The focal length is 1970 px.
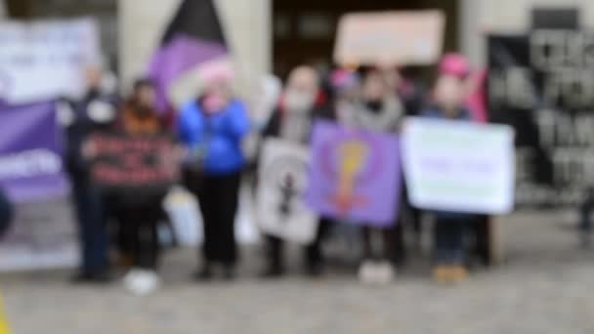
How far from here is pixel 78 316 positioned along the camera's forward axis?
1259 cm

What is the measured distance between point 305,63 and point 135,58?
37.3ft

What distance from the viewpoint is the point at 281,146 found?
48.2 ft

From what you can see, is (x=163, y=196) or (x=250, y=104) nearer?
(x=163, y=196)

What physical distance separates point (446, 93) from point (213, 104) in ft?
5.65

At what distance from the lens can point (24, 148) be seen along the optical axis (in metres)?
14.9

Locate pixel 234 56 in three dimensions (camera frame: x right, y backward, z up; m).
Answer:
(-0.75, -23.68, 1.33)

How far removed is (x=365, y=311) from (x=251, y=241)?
16.1 ft

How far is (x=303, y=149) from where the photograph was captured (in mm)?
14670

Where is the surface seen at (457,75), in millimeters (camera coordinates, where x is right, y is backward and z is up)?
(1202, -14717, 683)

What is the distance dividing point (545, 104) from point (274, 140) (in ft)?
8.37

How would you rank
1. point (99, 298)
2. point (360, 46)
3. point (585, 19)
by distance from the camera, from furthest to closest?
point (585, 19)
point (360, 46)
point (99, 298)

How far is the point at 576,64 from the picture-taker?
1605cm

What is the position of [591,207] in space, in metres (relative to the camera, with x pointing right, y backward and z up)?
(2.49, -16.61, -0.34)

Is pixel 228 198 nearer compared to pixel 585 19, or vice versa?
pixel 228 198

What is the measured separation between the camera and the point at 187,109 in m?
14.5

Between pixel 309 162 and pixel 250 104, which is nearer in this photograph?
pixel 309 162

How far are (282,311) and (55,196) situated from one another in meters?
3.64

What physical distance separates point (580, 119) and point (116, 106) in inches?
154

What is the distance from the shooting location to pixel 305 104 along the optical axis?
576 inches

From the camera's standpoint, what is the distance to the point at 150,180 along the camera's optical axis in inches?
566

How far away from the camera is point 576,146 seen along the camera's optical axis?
15.9 meters

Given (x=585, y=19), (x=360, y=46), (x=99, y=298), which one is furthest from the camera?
(x=585, y=19)
